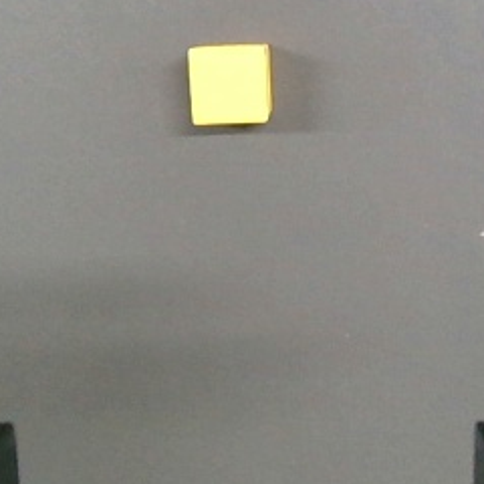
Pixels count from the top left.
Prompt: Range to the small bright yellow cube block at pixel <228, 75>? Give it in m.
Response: 0.504 m.

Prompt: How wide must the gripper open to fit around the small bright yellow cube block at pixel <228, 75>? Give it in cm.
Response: 5.2 cm.

